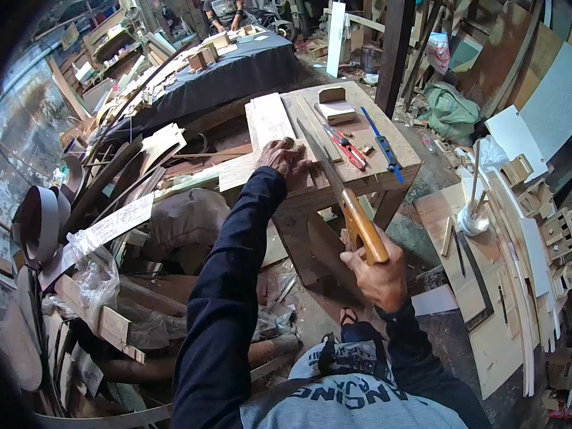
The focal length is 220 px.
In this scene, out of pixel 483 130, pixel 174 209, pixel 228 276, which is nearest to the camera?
pixel 228 276

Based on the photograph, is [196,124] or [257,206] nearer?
[257,206]

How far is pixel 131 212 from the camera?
629 mm

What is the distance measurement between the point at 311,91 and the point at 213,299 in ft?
2.205

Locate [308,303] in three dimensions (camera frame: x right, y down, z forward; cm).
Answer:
(13.3, 54.8, 127.2)

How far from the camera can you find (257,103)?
63.9cm

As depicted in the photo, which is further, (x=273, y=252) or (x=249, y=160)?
(x=273, y=252)

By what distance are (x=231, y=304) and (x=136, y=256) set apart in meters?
1.030

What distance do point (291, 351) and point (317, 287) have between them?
42.3 cm

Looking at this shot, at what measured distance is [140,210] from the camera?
63.3 cm

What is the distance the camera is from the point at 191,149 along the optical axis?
71.61 inches

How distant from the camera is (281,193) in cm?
41.9

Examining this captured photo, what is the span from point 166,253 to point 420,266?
5.344ft

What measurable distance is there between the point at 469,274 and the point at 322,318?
97.6 centimetres

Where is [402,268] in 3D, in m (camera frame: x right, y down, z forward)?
(0.157, 0.073, 0.262)

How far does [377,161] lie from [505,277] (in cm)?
51.0

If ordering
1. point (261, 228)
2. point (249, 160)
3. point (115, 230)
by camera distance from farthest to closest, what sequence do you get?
1. point (115, 230)
2. point (249, 160)
3. point (261, 228)

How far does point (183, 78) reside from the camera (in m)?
1.415

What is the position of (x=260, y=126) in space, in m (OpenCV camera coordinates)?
(-0.074, -0.241, 0.572)

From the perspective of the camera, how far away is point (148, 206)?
0.643m

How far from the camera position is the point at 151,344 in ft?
1.958

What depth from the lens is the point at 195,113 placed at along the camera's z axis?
5.473 feet
